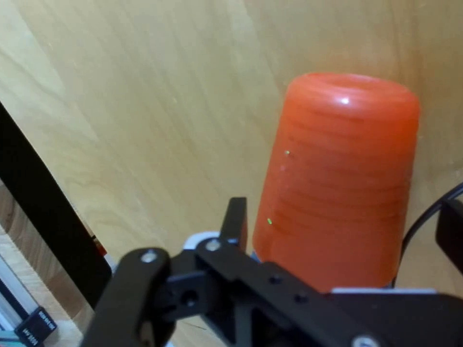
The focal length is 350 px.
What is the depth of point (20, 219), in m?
0.41
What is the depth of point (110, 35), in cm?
20.6
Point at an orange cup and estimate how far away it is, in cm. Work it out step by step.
Location: (332, 211)
Edge pixels: (267, 172), (408, 193)
Apparent span = sqrt((408 - 267)^2 + (193 - 172)^2) = 143 px
Actual span ≈ 6.2 cm
Depth = focal length * actual span / apparent span = 350 * 6.2 / 143 = 15.2 cm
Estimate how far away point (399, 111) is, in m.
0.14
